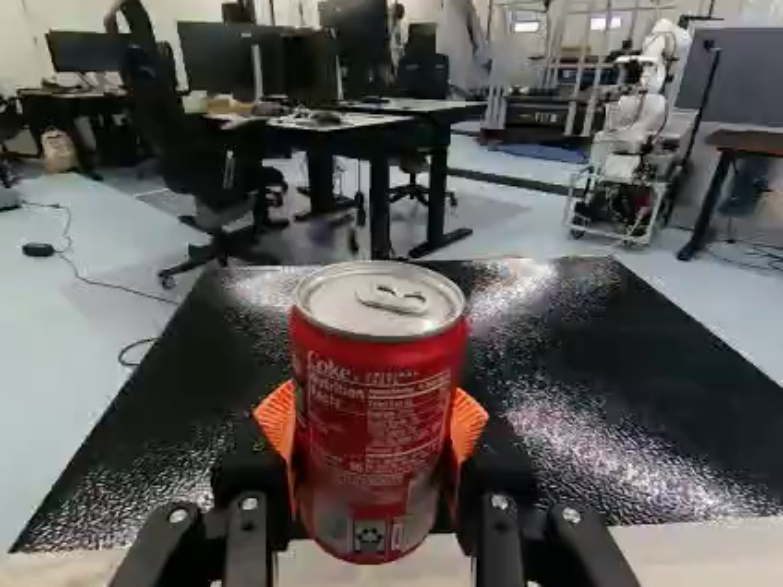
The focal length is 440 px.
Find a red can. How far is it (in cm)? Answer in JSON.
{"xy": [377, 325], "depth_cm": 12.9}
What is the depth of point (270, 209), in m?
3.349
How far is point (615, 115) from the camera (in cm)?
242.9
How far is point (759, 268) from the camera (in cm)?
243.0
